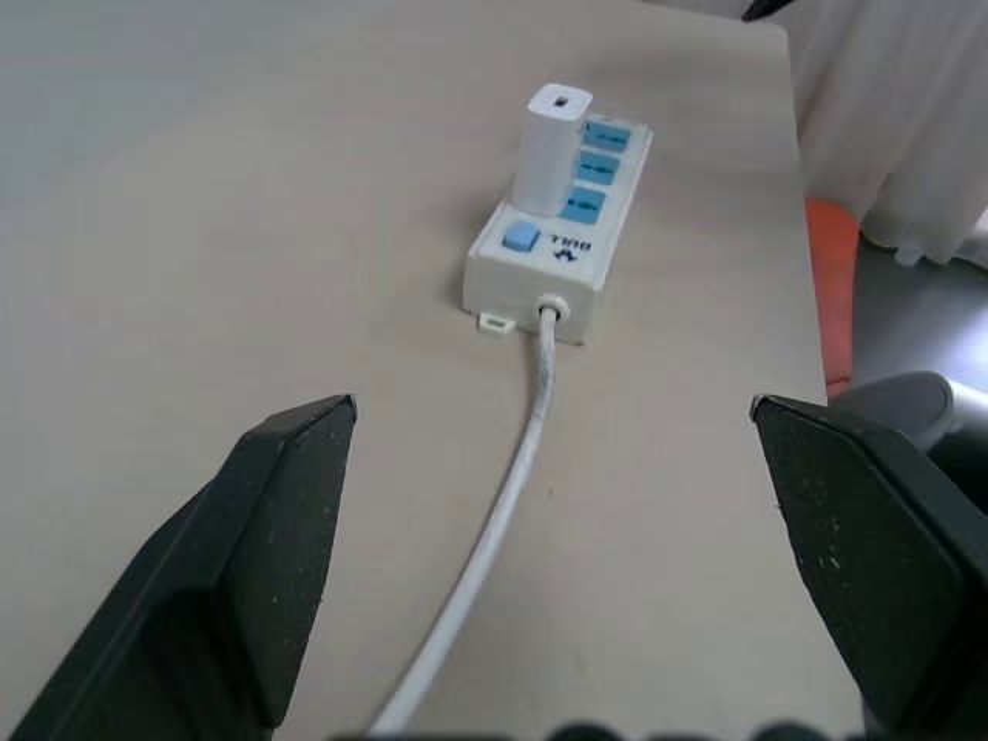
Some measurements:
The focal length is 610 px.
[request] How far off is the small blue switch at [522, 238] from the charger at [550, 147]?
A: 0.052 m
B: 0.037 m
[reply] B
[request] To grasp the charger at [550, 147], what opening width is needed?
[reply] 0.022 m
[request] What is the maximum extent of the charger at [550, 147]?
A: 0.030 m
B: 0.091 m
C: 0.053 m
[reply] C
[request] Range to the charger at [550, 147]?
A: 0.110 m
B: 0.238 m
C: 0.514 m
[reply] B
